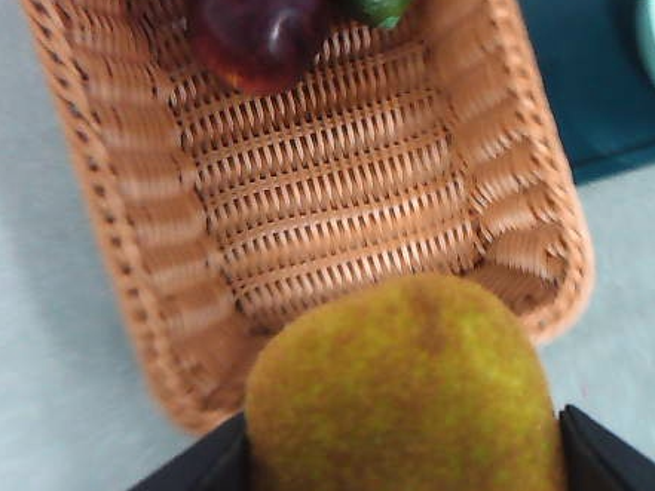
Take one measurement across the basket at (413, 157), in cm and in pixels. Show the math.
True size ≈ 19.8 cm
Edges: (82, 182), (529, 45)
Size in the image = sqrt((529 - 82)^2 + (182 - 45)^2) = 468 px
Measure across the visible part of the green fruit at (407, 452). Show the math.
True size ≈ 5.3 cm
Edges: (251, 463), (559, 443)
Size in the image = sqrt((559 - 251)^2 + (463 - 443)^2) = 309 px
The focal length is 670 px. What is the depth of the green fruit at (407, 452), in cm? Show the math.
Depth = focal length * true size / size in the image = 670 * 5.3 / 309 = 11.5 cm
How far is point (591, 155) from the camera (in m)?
0.359
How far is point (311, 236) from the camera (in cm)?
33.6
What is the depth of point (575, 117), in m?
0.358
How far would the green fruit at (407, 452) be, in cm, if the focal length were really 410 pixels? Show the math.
Depth = focal length * true size / size in the image = 410 * 5.3 / 309 = 7.0 cm
